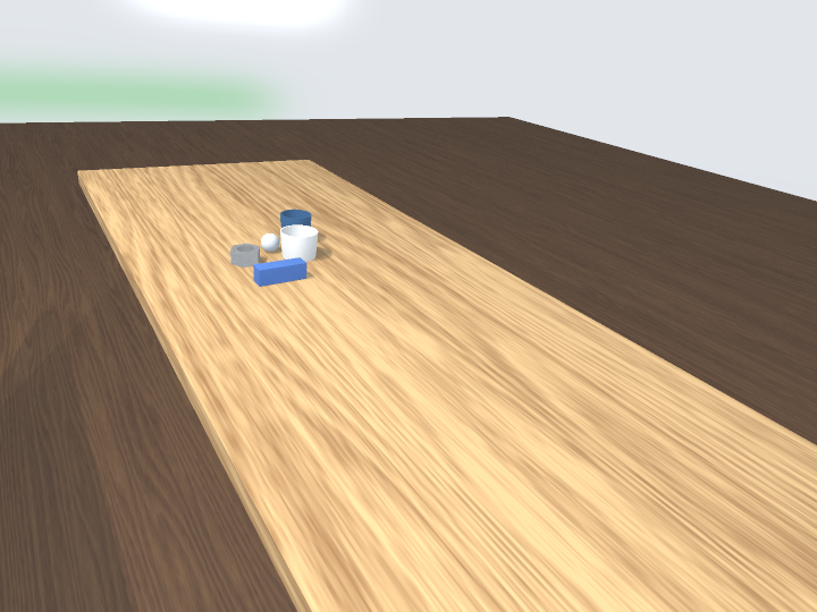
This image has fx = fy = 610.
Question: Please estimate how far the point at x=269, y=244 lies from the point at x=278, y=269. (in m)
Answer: 0.109 meters

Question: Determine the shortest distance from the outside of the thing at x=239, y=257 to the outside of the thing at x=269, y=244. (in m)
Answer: 0.022 meters

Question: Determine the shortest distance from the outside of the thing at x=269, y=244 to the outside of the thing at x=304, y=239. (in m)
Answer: 0.006 meters

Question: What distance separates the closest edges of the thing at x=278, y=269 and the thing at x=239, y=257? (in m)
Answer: 0.050 meters

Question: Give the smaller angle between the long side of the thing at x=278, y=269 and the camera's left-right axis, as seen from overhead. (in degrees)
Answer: 35°

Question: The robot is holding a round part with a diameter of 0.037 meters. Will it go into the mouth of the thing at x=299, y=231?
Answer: yes

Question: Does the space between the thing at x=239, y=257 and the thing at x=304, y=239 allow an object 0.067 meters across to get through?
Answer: no

